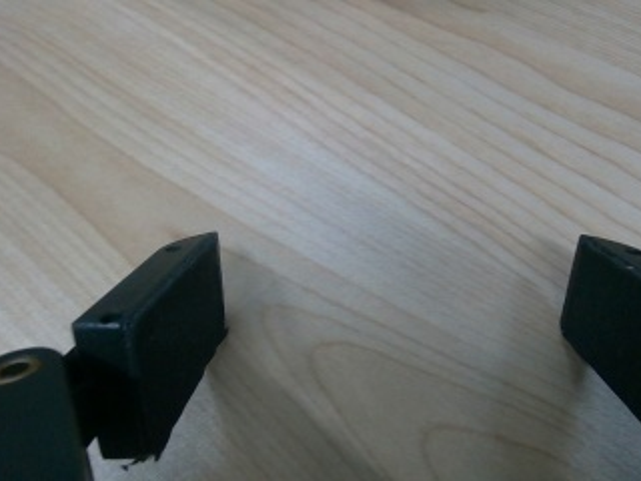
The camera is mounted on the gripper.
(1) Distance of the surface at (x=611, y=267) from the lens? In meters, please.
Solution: Roughly 0.073 m.
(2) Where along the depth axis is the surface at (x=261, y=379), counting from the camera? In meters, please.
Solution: Roughly 0.097 m.
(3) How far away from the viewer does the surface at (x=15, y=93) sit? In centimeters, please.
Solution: Roughly 14.5 cm.
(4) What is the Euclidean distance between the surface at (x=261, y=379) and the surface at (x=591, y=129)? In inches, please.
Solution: Roughly 4.6 in.
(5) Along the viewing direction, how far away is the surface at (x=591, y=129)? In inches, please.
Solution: Roughly 4.9 in.
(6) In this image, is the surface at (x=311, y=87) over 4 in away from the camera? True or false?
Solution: True.
